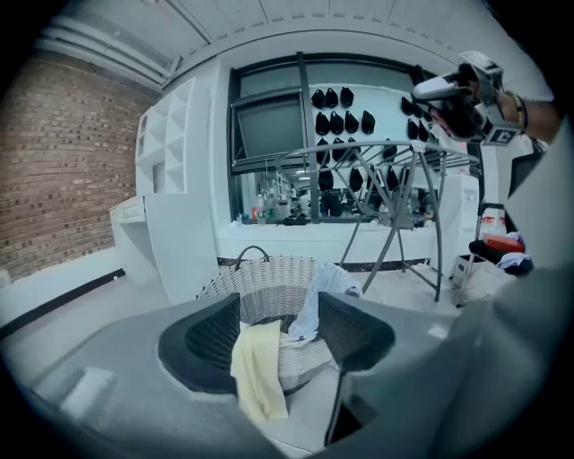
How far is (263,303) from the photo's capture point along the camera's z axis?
0.521 m

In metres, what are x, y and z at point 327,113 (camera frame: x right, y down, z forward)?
(0.484, -1.250, 1.193)

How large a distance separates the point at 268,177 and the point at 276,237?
826mm

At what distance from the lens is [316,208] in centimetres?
132.6

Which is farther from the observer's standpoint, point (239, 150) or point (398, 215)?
point (239, 150)

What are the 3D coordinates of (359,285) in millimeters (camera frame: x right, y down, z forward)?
(193, 150, 305)

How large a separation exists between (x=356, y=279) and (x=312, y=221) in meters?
0.680

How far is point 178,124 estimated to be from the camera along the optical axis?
0.844 m

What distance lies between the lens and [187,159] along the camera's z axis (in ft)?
2.917

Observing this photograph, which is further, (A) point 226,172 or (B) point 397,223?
(A) point 226,172

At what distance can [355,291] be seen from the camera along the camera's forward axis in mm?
298

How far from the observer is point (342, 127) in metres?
1.176

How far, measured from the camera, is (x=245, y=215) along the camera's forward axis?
1.684 m

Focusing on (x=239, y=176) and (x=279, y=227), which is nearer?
(x=279, y=227)

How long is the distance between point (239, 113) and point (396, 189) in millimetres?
1969

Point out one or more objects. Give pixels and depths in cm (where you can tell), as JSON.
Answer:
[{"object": "cream garment", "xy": [256, 368]}, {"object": "basket", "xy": [270, 288], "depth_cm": 53.2}]

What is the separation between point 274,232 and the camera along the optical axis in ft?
4.174

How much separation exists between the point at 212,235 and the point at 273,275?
95.1cm
